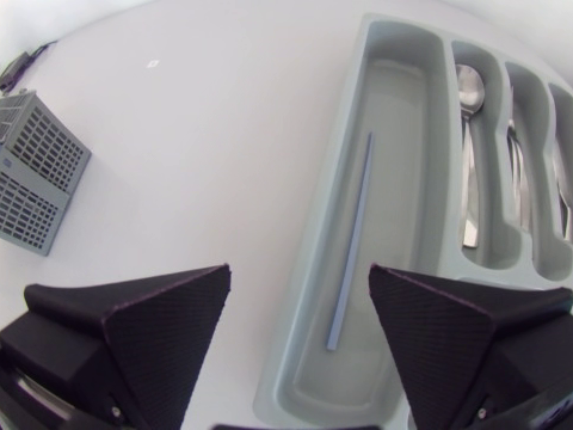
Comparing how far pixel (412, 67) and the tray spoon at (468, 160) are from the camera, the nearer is the tray spoon at (468, 160).
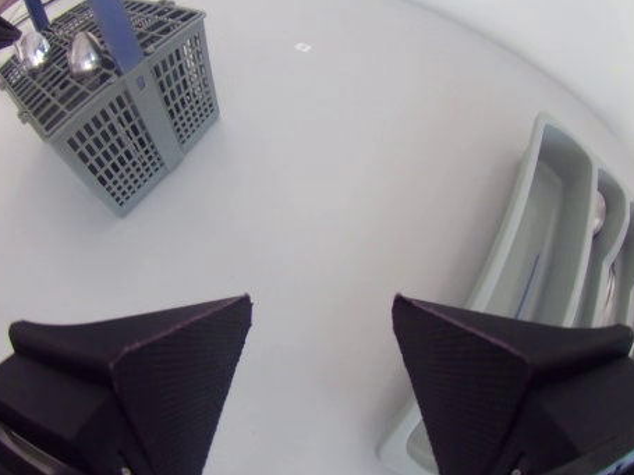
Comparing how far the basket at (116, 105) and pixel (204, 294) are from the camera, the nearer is the basket at (116, 105).
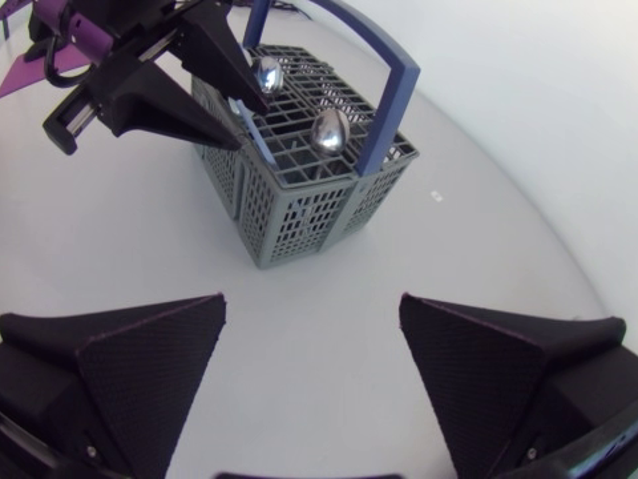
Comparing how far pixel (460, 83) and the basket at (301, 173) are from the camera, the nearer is the basket at (301, 173).
